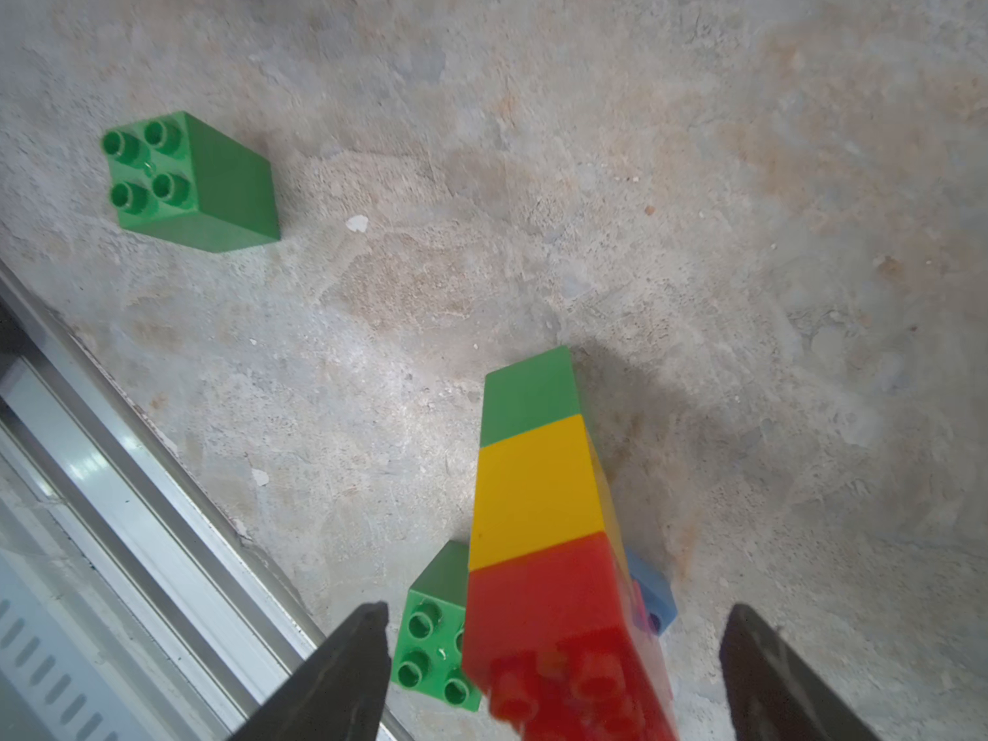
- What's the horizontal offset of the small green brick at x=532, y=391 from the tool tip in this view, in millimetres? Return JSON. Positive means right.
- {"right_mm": -8}
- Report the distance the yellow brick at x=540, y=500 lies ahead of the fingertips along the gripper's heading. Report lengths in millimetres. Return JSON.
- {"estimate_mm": 19}
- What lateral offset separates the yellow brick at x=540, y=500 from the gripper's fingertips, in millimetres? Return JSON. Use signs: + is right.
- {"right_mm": -4}
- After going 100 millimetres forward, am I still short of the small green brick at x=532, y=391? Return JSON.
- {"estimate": false}
